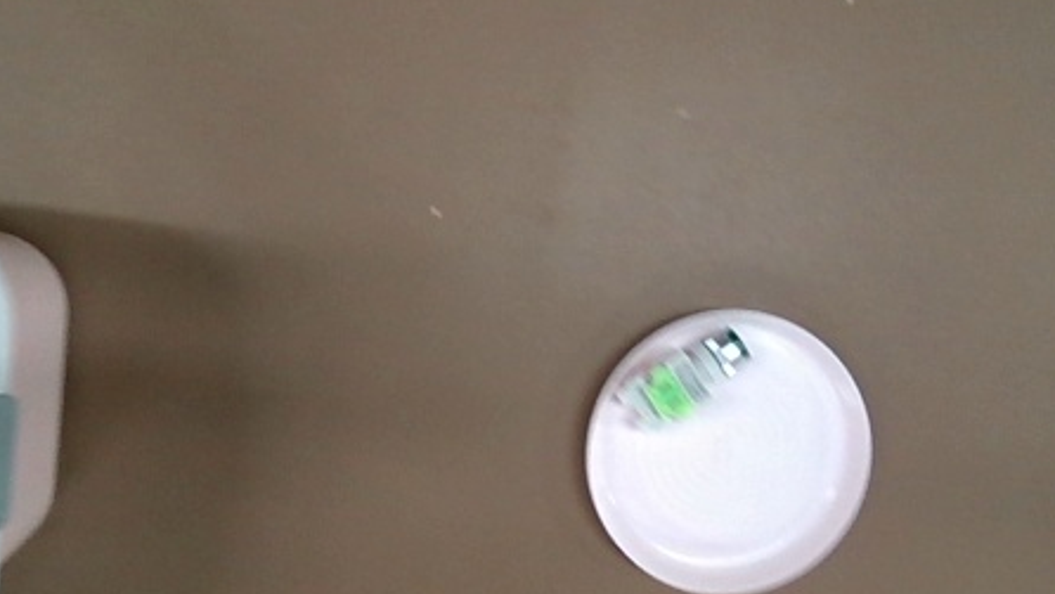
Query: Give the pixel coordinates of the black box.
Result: No black box in view, so I can't say.
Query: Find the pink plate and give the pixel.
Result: (760, 479)
